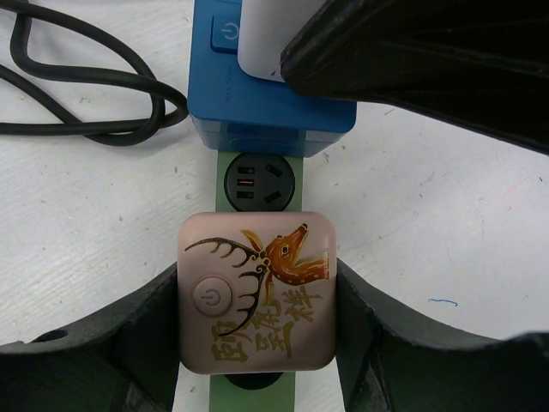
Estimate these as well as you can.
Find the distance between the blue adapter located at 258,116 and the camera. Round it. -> about 11 centimetres
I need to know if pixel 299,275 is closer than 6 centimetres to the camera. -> no
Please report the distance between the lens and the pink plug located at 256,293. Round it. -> about 12 centimetres
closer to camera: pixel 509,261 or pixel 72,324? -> pixel 72,324
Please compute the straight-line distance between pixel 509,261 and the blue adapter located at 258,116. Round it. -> about 24 centimetres
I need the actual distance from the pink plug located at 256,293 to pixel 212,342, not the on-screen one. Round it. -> about 2 centimetres
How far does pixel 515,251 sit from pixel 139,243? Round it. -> about 27 centimetres
